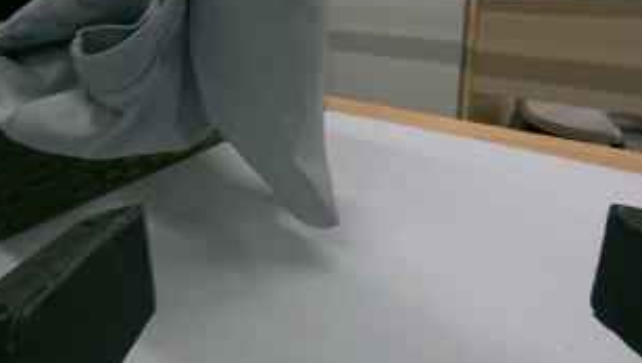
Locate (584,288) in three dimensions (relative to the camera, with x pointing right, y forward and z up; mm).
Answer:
(150, 252, -61)

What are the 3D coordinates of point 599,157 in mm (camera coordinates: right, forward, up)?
(276, 442, 24)

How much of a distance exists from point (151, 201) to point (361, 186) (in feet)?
0.569

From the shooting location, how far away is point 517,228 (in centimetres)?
30.9

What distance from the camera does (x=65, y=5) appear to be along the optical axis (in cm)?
28.8

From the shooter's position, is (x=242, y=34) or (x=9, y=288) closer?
(x=9, y=288)

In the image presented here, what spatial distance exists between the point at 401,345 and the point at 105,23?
0.267 m

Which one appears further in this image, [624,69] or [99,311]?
[624,69]

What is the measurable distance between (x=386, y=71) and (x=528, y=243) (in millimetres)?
1370

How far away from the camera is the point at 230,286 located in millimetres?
274

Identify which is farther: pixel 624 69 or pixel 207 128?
pixel 624 69

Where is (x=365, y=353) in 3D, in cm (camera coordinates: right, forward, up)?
(2.2, 22.3, -8.6)

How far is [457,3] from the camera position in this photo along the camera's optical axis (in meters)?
1.359

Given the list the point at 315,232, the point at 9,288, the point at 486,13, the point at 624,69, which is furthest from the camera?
the point at 486,13

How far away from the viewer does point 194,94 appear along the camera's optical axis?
0.941 feet

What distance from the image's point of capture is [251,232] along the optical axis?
1.063ft

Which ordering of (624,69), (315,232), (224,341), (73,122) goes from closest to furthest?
(224,341) < (73,122) < (315,232) < (624,69)

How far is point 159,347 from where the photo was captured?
23.4cm

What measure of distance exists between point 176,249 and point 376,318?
14.9 centimetres

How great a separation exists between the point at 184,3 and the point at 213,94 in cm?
5.1

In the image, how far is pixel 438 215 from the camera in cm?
32.9

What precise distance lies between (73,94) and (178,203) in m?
0.117

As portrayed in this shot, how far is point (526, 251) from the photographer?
0.285 meters
